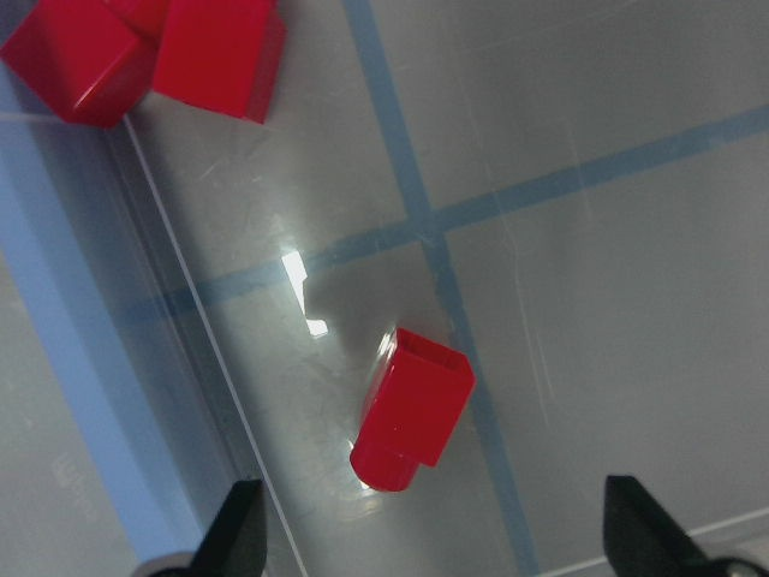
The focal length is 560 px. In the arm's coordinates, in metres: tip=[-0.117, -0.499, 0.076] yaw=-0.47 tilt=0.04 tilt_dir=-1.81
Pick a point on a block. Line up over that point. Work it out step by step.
Block: pixel (415, 415)
Spot straight below the gripper: (421, 428)
Gap right in the image ~ -0.002 m
Gap up in the image ~ 0.006 m
Image right, in the arm's axes = (cos(yaw), sin(yaw)) = (cos(-0.47), sin(-0.47)) = (0.892, -0.453)
Image up, in the arm's axes = (-sin(yaw), cos(yaw)) = (0.453, 0.892)
Move = gap right * image right + gap up * image up = -0.002 * (0.892, -0.453) + 0.006 * (0.453, 0.892) = (0.001, 0.006) m
New position = tip + move = (-0.117, -0.499) + (0.001, 0.006) = (-0.116, -0.493) m
Length of the move = sqrt(0.001**2 + 0.006**2) = 0.006 m
Lined up to begin with (within 0.02 m)? 0.006 < 0.02, so yes
